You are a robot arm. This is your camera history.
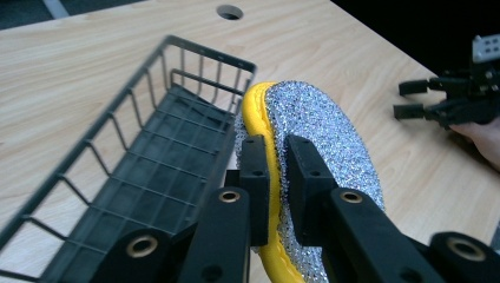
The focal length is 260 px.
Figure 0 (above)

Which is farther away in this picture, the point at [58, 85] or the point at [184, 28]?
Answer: The point at [184, 28]
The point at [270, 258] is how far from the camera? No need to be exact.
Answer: Roughly 9 centimetres
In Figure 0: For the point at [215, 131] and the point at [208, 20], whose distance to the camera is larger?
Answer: The point at [208, 20]
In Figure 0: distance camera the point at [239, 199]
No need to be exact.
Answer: Roughly 7 centimetres
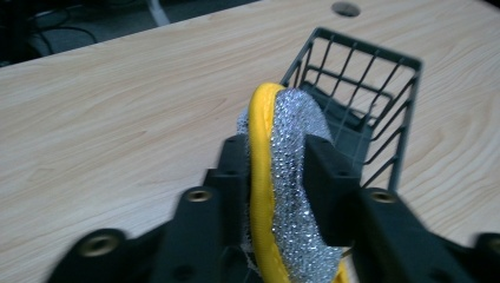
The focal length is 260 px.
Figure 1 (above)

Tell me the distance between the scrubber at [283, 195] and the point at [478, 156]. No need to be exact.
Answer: Roughly 30 centimetres
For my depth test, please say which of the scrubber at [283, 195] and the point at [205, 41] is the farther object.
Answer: The point at [205, 41]
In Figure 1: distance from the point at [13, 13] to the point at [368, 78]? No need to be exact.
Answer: Roughly 162 centimetres
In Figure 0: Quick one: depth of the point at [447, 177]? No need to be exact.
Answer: Roughly 35 centimetres
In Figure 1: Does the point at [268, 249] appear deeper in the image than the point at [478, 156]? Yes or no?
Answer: No
